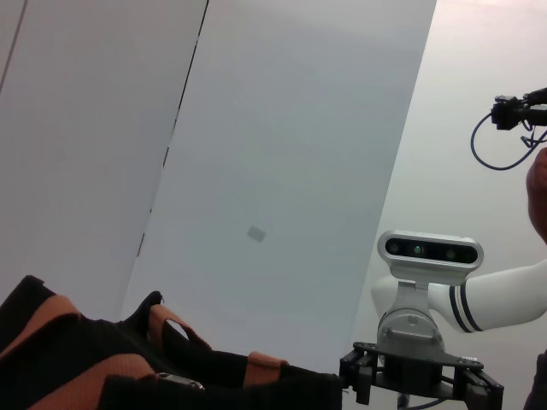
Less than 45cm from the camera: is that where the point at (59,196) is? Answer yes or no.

no

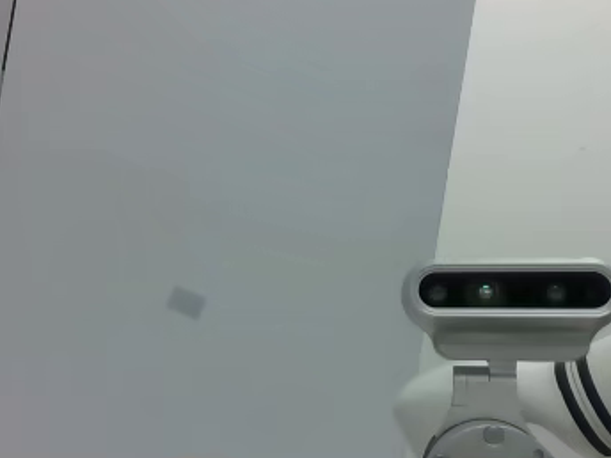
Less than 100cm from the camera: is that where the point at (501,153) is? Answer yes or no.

no

